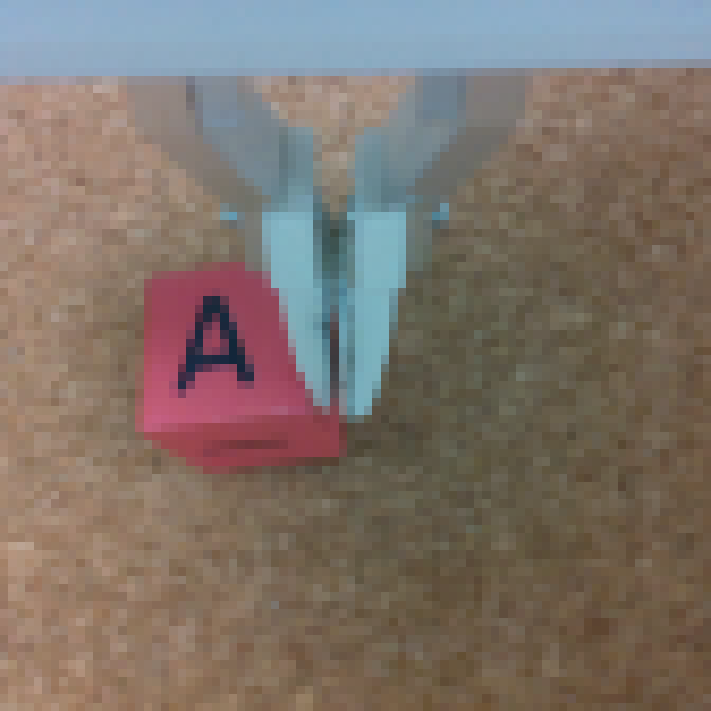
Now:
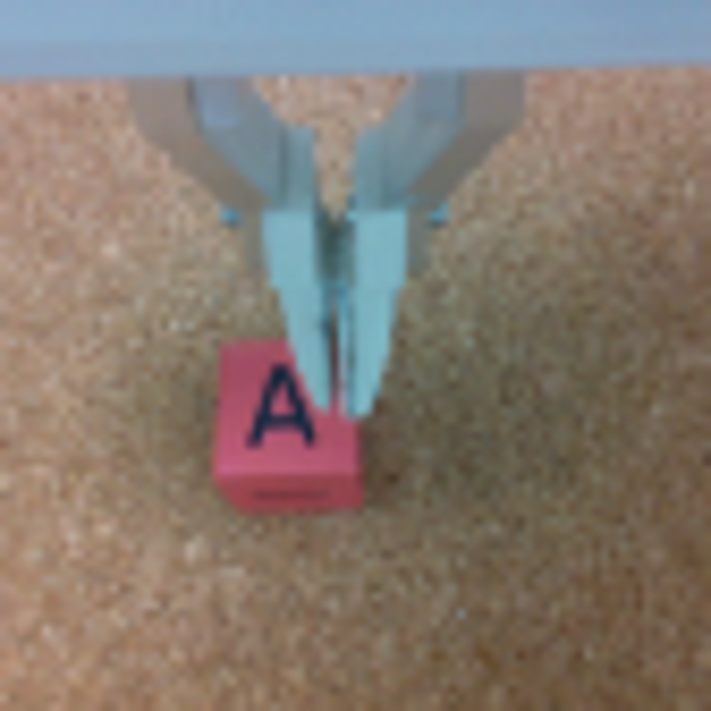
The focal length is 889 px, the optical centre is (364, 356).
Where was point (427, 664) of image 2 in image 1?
[226, 658]
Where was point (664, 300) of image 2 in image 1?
[544, 248]
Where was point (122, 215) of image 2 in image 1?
out of view
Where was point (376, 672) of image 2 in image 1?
[167, 666]
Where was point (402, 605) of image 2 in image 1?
[206, 589]
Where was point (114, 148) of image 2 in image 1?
out of view
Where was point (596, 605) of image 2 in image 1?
[426, 597]
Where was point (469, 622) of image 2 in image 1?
[280, 612]
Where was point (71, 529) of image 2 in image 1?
out of view
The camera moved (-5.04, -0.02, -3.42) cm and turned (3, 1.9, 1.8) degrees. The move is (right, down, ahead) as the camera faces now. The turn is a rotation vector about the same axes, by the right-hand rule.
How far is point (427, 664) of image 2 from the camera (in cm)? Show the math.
In image 1: (226, 658)
Lens distortion: small
With the camera's turn undone = (226, 658) rotated by (-3, -1.9, -1.8) degrees = (203, 718)
Shift in x = 203 − 427 = -224 px
Pixels from centre = 203 − 364 = -161 px
Depth = (focal length × move right − pixels from centre × move ahead) ÷ shift = (889 × (-5.04) − (-161) × (-3.42)) ÷ (-224) = (-4480.56 − 550.62) ÷ (-224) = -5031.18 ÷ (-224) = 22.5 cm
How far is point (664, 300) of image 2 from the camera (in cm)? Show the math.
In image 1: (544, 248)
Lens distortion: small
With the camera's turn undone = (544, 248) rotated by (-3, -1.9, -1.8) degrees = (510, 290)
Shift in x = 510 − 664 = -154 px
Pixels from centre = 510 − 364 = 146 px
Depth = (focal length × move right − pixels from centre × move ahead) ÷ shift = (889 × (-5.04) − 146 × (-3.42)) ÷ (-154) = (-4480.56 − (-499.32)) ÷ (-154) = -3981.24 ÷ (-154) = 25.9 cm
